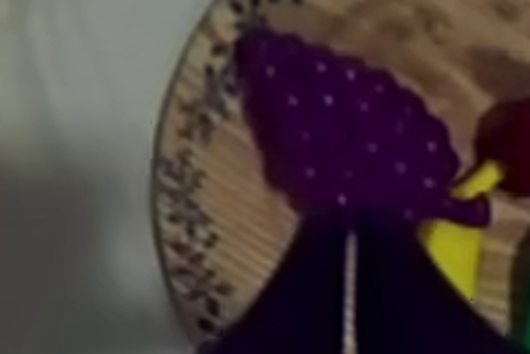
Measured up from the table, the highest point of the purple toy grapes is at 5.0 cm.
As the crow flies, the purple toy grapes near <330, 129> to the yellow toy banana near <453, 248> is 8.1 cm.
